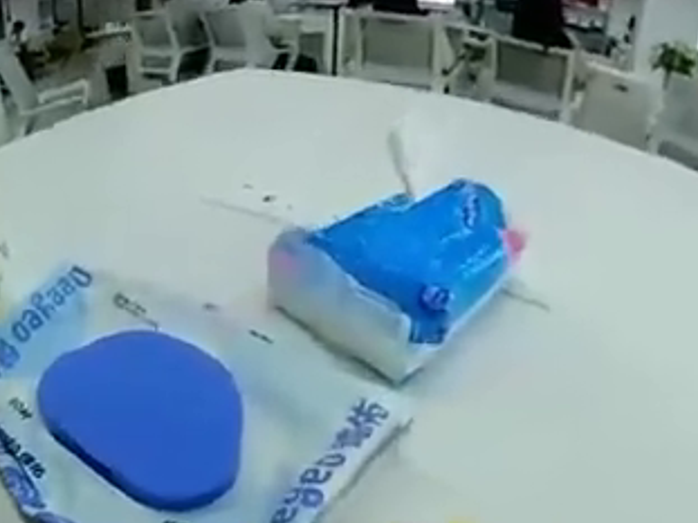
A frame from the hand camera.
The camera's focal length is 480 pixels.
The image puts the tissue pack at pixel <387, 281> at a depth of twenty-two centimetres.
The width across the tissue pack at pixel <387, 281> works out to eight centimetres.
